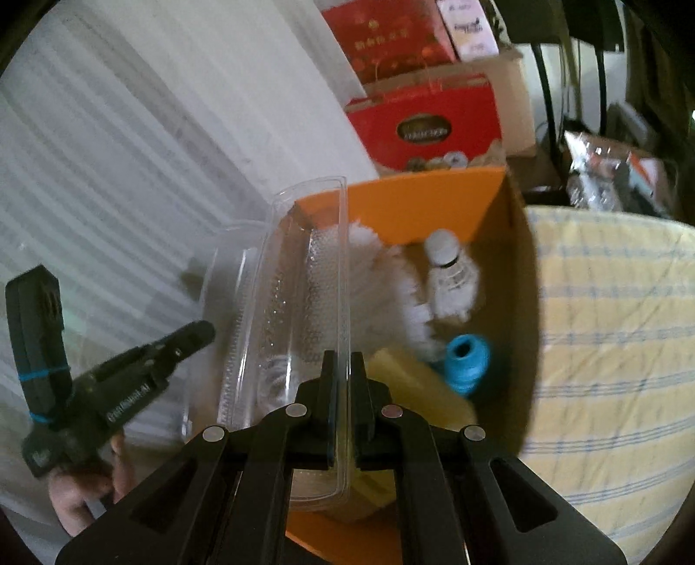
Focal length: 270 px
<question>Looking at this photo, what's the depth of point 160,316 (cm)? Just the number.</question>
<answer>34.6</answer>
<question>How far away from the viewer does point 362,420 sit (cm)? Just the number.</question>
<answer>7.3</answer>
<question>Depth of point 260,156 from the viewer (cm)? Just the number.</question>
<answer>31.8</answer>
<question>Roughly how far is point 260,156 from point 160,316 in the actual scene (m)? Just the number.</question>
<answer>0.283</answer>
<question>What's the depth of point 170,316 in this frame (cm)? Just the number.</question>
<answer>36.1</answer>
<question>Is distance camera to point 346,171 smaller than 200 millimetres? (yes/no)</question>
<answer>no</answer>
